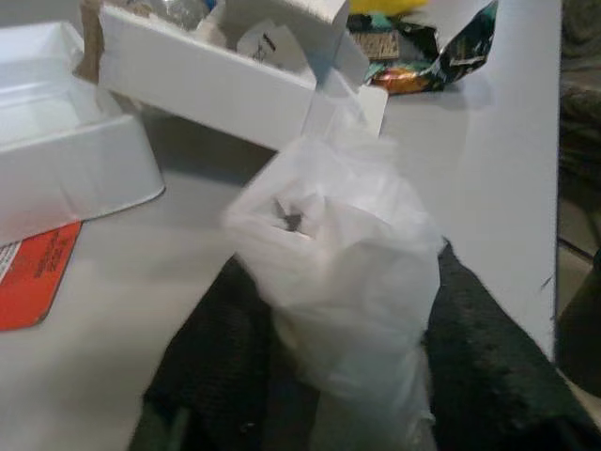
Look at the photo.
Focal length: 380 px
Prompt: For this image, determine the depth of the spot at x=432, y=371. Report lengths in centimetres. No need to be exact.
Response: 6 centimetres

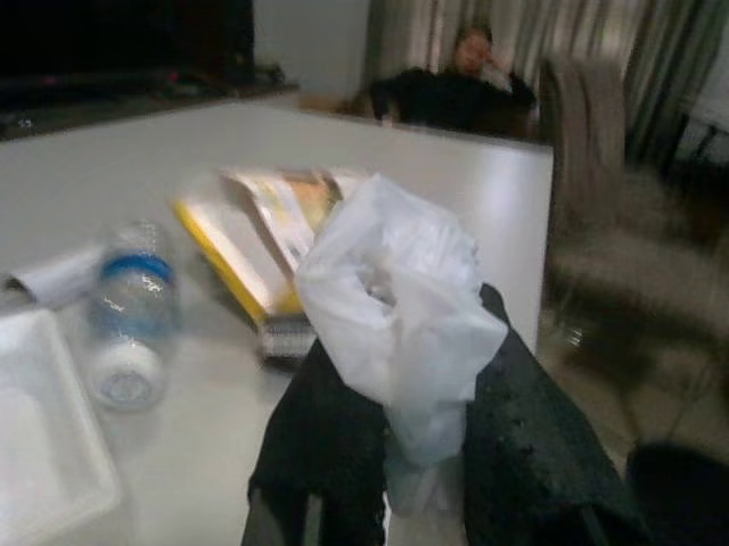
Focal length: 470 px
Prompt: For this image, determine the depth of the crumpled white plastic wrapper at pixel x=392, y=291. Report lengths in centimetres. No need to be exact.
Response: 7 centimetres

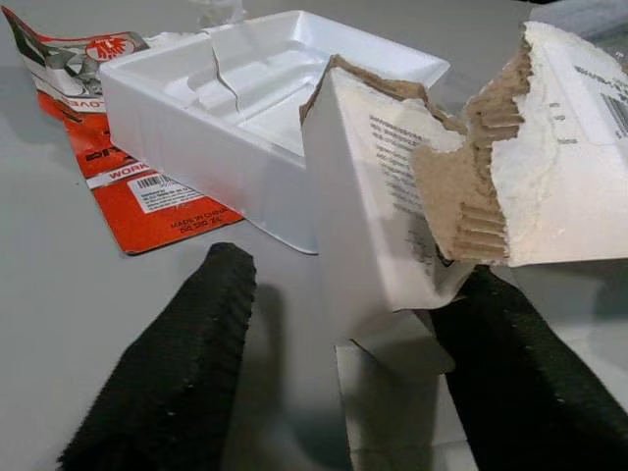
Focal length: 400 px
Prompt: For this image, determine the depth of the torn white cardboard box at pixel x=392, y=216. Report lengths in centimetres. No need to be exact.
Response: 8 centimetres

